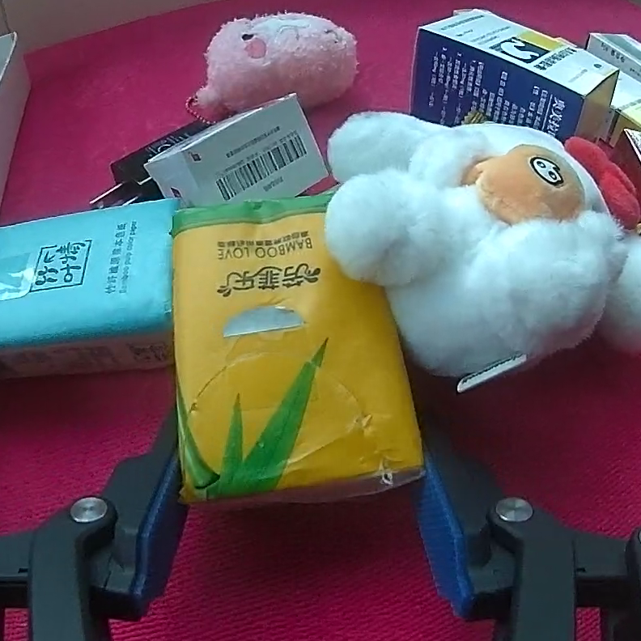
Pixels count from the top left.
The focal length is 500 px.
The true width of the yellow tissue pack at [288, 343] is 49 millimetres.
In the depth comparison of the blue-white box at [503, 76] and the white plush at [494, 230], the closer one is the white plush.
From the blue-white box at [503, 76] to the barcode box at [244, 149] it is 107 millimetres.
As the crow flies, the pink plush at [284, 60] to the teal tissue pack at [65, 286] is 138 millimetres.
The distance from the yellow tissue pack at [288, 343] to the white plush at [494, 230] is 50 millimetres.
